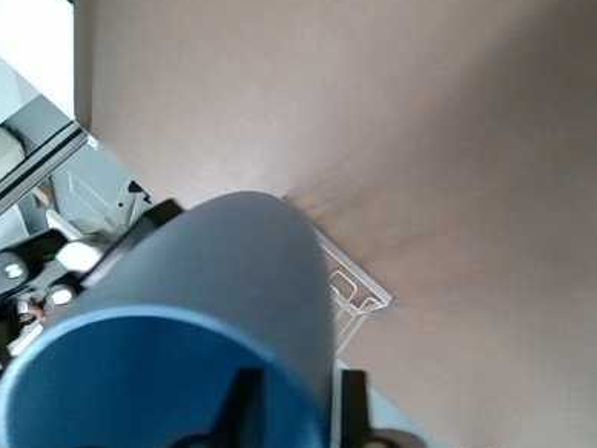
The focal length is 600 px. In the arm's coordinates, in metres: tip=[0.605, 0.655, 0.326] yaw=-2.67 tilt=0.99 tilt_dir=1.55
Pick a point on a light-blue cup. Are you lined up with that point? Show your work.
Light-blue cup: pixel (223, 293)
Going straight down, the gripper lands at: (302, 405)
Offset right in the image ≈ -0.024 m
Offset up in the image ≈ 0.036 m
Image right, in the arm's axes = (cos(yaw), sin(yaw)) = (cos(-2.67), sin(-2.67)) = (-0.891, -0.454)
Image up, in the arm's axes = (-sin(yaw), cos(yaw)) = (0.454, -0.891)
Move = offset right × image right + offset up × image up = -0.024 × (-0.891, -0.454) + 0.036 × (0.454, -0.891) = (0.038, -0.021) m
Goal = tip + move = (0.605, 0.655) + (0.038, -0.021) = (0.643, 0.634) m
Length of the move = √(0.038² + (-0.021)²) = 0.043 m
Lined up (within 0.02 m)? 0.043 ≥ 0.02, so no
